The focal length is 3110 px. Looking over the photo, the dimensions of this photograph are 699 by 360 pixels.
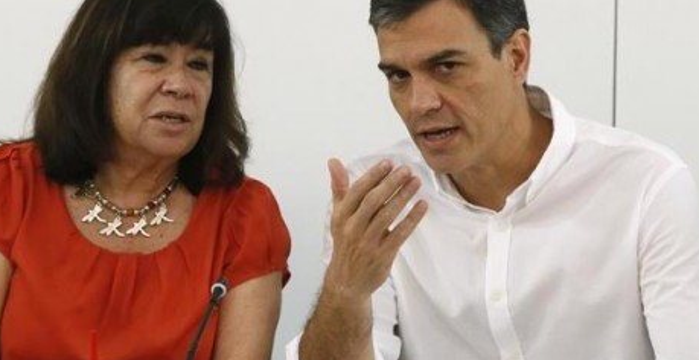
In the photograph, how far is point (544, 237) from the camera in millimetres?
4398

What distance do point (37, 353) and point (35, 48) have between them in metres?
0.85

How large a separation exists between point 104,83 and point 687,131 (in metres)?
1.03

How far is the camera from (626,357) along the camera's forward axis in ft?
14.2

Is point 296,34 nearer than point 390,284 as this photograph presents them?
No

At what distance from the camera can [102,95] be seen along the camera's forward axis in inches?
195

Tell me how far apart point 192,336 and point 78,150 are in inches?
15.5

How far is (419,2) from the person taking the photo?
4.31 meters

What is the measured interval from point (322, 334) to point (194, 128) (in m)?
0.87

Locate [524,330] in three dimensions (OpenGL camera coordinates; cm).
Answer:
(25, -21, -439)

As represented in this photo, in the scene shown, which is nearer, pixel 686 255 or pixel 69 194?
pixel 686 255

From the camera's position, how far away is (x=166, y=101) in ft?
15.9

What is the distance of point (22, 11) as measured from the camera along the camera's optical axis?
539 centimetres

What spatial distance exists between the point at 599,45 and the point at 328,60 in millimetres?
469

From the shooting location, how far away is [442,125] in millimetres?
4264

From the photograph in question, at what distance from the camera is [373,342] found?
169 inches

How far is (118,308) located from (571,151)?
0.78 metres

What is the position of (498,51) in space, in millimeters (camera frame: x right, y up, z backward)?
(211, 182, -4400)

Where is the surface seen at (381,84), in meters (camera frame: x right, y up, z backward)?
(0.06, 0.16, -5.38)

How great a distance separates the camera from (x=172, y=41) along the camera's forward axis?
16.0 feet

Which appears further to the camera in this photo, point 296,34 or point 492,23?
point 296,34
